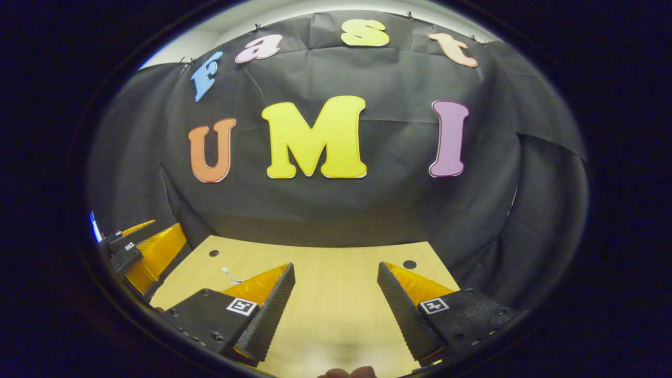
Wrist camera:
Query: How far is pixel x=206, y=117 to pixel x=458, y=111 (cm)? Digits only.
Result: 94.4
Query: Of pixel x=359, y=111 and pixel x=316, y=254, which has the smaller depth?
Result: pixel x=359, y=111
Query: Estimate the distance between the camera and pixel x=212, y=279. [cm] Digits only.
Result: 47.4
Query: Pixel x=458, y=111 — depth (cm)? Digits only.
Result: 36.7
Query: Roughly how far is pixel x=359, y=111 from pixel x=316, y=254 in the actual scene (cm)? Digits only.
Result: 58.0
Query: Relative to the camera, is pixel x=341, y=251 farther off than pixel x=431, y=230?
Result: Yes
Query: What's the distance to pixel x=206, y=117 from the camera position (cm)? Digits only.
Result: 48.4
